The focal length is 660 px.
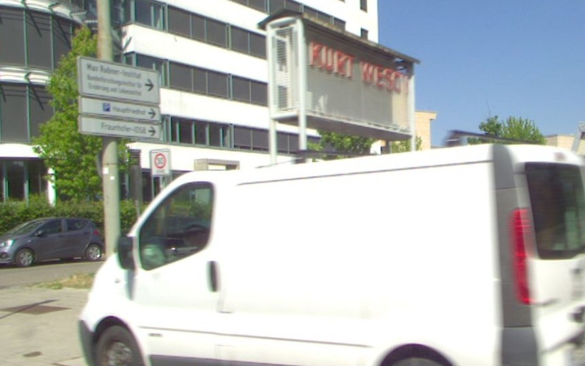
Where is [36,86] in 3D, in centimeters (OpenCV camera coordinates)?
(-1115, -399, 3096)

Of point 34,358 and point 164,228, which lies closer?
point 164,228

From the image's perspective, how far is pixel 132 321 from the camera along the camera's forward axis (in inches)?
229

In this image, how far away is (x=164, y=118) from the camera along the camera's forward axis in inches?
1583

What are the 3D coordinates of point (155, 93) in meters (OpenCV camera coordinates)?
(-7.78, -4.92, 39.75)

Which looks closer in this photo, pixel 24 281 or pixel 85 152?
pixel 24 281

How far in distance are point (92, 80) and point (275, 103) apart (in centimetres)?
521

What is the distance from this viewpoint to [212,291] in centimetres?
521

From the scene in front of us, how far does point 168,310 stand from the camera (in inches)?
219

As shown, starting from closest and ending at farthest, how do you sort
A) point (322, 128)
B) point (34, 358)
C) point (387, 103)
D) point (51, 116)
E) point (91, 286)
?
point (91, 286) → point (34, 358) → point (322, 128) → point (387, 103) → point (51, 116)

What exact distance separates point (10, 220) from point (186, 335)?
829 inches

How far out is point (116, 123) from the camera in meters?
15.3

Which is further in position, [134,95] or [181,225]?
[134,95]

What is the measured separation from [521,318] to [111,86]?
40.1 ft

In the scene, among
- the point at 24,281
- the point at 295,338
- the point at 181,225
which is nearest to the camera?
the point at 295,338

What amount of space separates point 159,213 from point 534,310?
305 centimetres

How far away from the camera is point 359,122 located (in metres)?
14.2

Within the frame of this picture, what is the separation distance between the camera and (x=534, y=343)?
5053 mm

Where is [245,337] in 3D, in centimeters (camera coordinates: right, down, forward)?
(-35, 111, 498)

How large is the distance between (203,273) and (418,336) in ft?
6.37

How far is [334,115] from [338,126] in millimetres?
332

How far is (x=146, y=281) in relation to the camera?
5.69m

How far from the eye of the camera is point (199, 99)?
4235 centimetres
